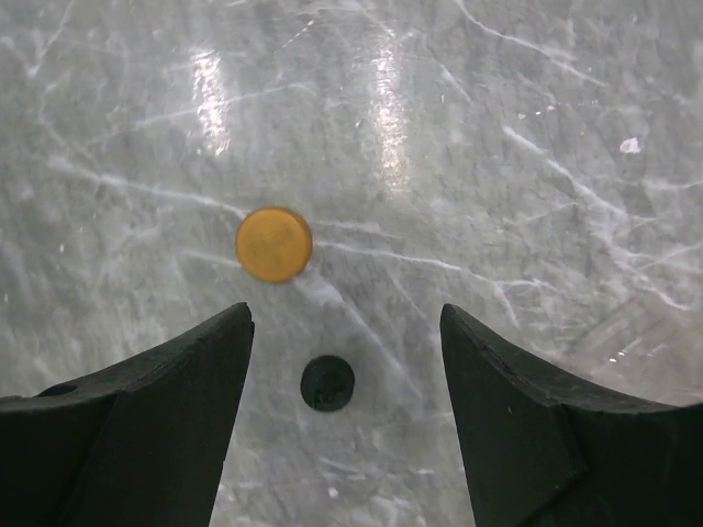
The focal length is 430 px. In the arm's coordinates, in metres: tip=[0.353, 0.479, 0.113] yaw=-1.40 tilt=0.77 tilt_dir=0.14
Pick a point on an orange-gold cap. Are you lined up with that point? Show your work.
Orange-gold cap: at (275, 236)
Spot straight below the gripper: (348, 277)
Gap right in the picture ~ -0.038 m
Gap up in the picture ~ 0.024 m
Picture right, in the arm's axes = (cos(yaw), sin(yaw)) = (cos(-1.40), sin(-1.40)) = (0.170, -0.985)
Picture up, in the arm's axes = (-sin(yaw), cos(yaw)) = (0.985, 0.170)
Move = gap right * picture right + gap up * picture up = -0.038 * (0.170, -0.985) + 0.024 * (0.985, 0.170) = (0.017, 0.042) m
Target = tip + move = (0.353, 0.479) + (0.017, 0.042) = (0.370, 0.521) m
Length of the move = sqrt(0.017**2 + 0.042**2) = 0.045 m
Lined up (within 0.02 m)? 0.045 >= 0.02, so no
